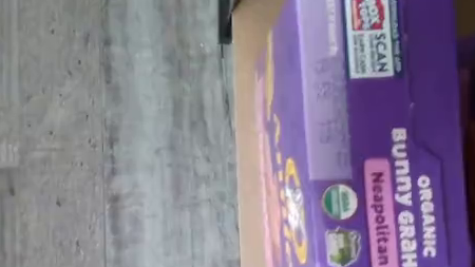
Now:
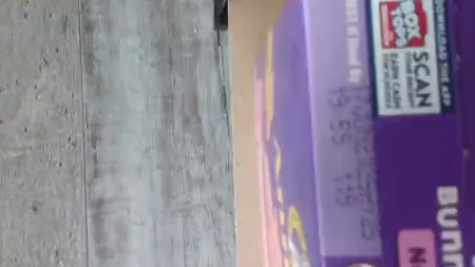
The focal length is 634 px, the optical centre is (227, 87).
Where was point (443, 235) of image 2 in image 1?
[396, 163]
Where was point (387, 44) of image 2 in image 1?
[356, 28]
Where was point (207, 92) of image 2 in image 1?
[212, 99]
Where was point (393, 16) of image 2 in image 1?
[360, 8]
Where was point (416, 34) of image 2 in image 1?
[376, 20]
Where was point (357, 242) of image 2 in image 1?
[335, 169]
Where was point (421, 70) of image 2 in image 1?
[380, 46]
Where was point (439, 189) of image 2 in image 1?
[393, 130]
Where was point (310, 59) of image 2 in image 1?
[301, 38]
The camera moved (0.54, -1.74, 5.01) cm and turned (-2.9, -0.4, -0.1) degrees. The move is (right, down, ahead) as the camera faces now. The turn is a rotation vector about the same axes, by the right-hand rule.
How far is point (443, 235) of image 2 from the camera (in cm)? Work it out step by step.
Same point in image 1: (396, 163)
Lens distortion: small
Without the rotation = (396, 163) rotated by (2.9, 0.4, 0.1) degrees = (400, 131)
Parallax in y = 131 - 235 = -104 px
Pixels from centre = 131 - 87 = 44 px
Depth = (focal length * move down - pixels from centre * move ahead) / parallax = (634 * (-1.74) - 44 * 5.01) / (-104) = (-1103.16 - 220.44) / (-104) = -1323.6 / (-104) = 12.7 cm
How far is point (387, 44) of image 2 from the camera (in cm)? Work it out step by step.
Same point in image 1: (356, 28)
Lens distortion: small
Without the rotation = (356, 28) rotated by (2.9, 0.4, 0.1) degrees = (362, -4)
Parallax in y = -4 - 44 = -48 px
Pixels from centre = -4 - 87 = -91 px
Depth = (focal length * move down - pixels from centre * move ahead) / parallax = (634 * (-1.74) - (-91) * 5.01) / (-48) = (-1103.16 - (-455.91)) / (-48) = -647.25 / (-48) = 13.5 cm
